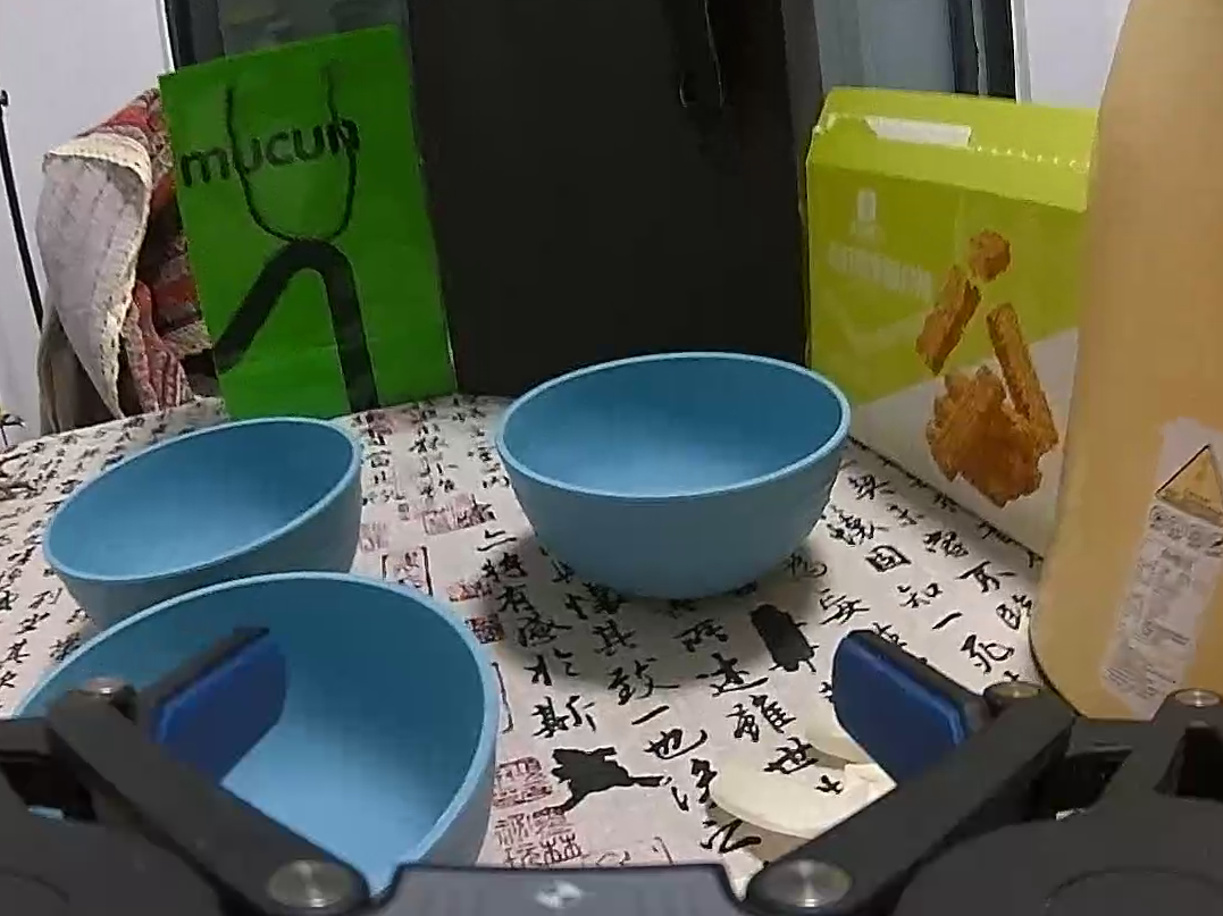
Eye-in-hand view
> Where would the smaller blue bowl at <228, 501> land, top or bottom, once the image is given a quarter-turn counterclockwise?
Bottom
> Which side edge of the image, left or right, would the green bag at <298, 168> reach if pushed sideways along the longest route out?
Right
